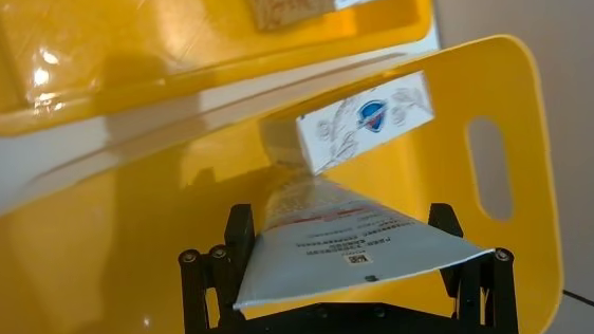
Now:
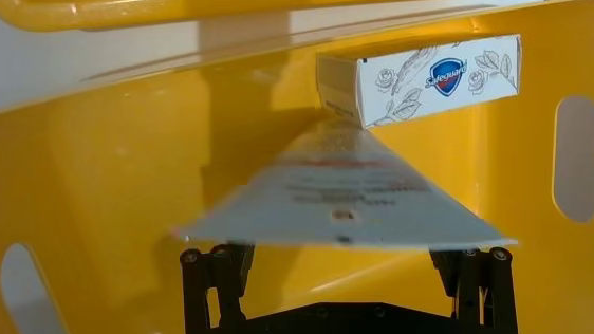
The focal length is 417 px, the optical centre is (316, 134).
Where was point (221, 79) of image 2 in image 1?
[177, 155]
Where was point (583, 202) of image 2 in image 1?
[506, 202]
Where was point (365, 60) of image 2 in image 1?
[303, 117]
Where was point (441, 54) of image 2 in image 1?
[364, 99]
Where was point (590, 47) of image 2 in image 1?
[479, 76]
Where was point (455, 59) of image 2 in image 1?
[376, 101]
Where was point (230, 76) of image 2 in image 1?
[185, 150]
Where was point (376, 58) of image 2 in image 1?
[312, 113]
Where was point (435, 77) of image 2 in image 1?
[364, 119]
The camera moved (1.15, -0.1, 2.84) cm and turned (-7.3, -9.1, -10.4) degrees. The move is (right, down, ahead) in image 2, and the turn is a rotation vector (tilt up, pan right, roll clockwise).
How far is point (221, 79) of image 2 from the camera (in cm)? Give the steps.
Match in image 1: (177, 155)
Lens distortion: small
Corrected for the turn = (177, 155) rotated by (7.3, 9.1, 10.4) degrees = (250, 83)
Parallax in x = 250 − 221 = 29 px
Pixels from centre = 250 − 316 = -66 px
Depth = (focal length × move right − pixels from centre × move ahead) ÷ parallax = (417 × 1.15 − (-66) × 2.84) ÷ 29 = (479.55 − (-187.44)) ÷ 29 = 666.99 ÷ 29 = 23.0 cm
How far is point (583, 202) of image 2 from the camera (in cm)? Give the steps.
Match in image 1: (506, 202)
Lens distortion: small
Corrected for the turn = (506, 202) rotated by (7.3, 9.1, 10.4) degrees = (576, 194)
Parallax in y = 194 − 202 = -8 px, too small to triangulate
Estimated depth ≈ 26.5 cm
